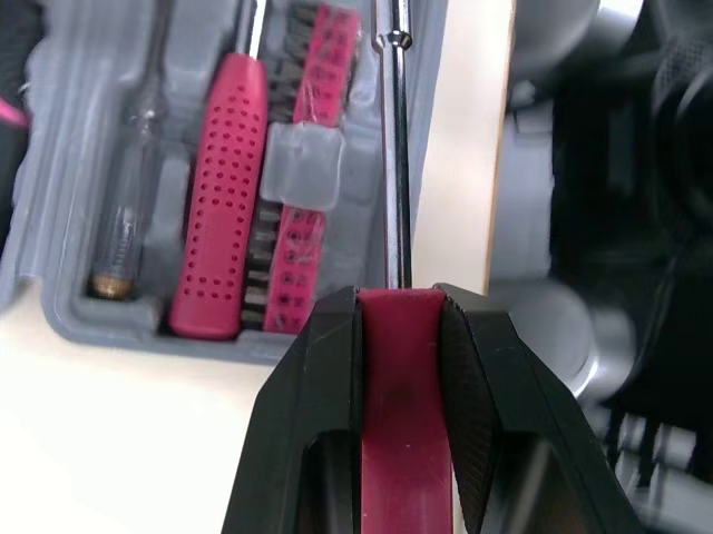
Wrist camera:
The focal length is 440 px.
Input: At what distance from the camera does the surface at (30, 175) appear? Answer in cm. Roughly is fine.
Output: 14
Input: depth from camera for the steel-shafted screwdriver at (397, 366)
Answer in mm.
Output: 85
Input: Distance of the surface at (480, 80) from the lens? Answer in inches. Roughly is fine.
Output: 8
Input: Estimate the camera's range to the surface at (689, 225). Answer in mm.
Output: 238
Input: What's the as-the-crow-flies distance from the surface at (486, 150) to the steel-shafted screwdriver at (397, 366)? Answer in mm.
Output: 149
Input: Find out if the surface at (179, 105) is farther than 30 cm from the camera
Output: no
